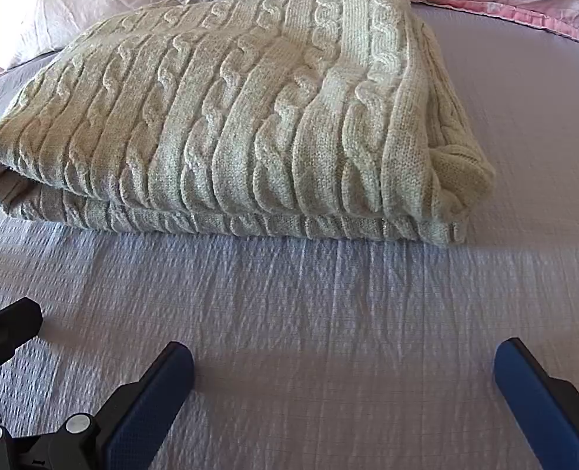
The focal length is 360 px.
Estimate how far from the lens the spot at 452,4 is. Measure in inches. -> 10.7 inches
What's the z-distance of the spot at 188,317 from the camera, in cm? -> 12.2 centimeters
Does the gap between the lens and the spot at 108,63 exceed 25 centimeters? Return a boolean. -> False
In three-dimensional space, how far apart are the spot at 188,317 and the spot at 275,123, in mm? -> 71 millimeters
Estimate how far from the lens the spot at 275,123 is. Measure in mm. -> 105 millimeters
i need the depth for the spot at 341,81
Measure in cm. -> 11.0 centimeters
